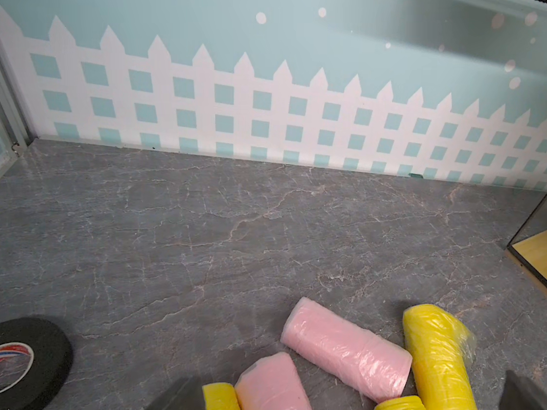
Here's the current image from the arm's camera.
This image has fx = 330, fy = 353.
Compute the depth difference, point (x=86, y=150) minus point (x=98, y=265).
about 151 mm

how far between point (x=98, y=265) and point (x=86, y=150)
about 223 mm

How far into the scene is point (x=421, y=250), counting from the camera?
about 483 mm

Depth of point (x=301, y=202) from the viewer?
about 540 mm

